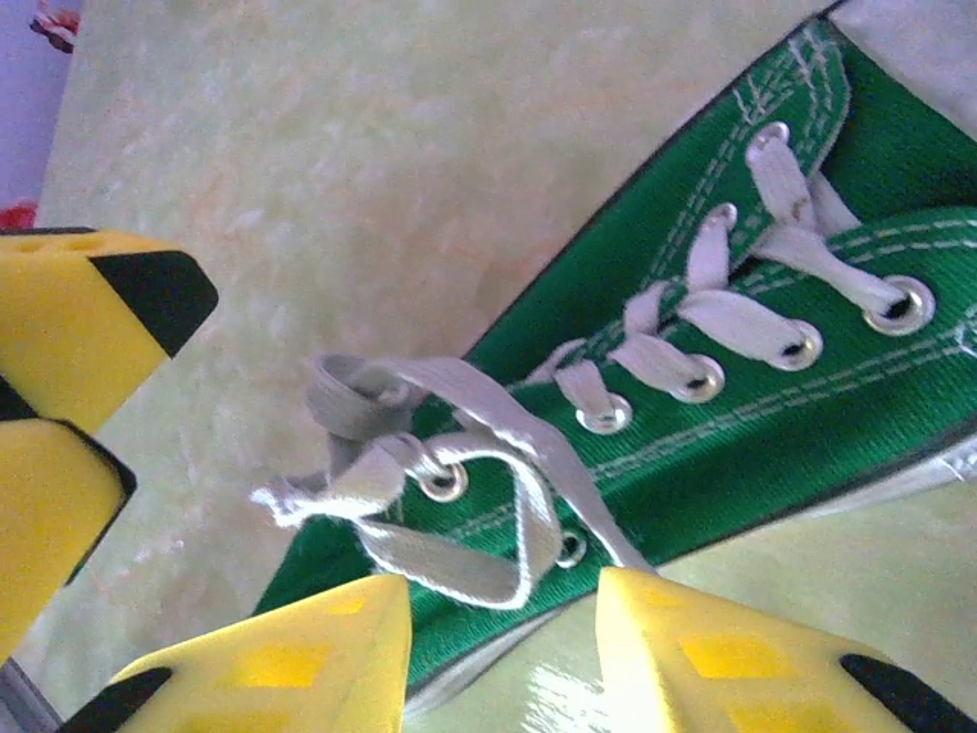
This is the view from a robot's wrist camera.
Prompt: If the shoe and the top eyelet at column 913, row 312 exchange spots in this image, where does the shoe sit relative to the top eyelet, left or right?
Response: Right

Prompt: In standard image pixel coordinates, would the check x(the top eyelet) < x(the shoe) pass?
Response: No

